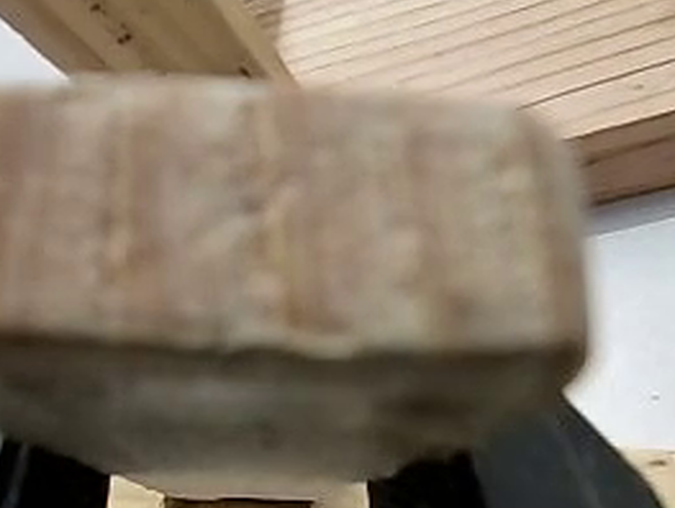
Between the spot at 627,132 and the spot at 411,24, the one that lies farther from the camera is the spot at 411,24.
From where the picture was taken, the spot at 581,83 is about 18.4 centimetres away.
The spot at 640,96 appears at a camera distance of 17.9 centimetres.
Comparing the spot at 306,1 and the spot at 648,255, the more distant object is the spot at 306,1.
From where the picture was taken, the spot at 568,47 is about 19.2 centimetres away.
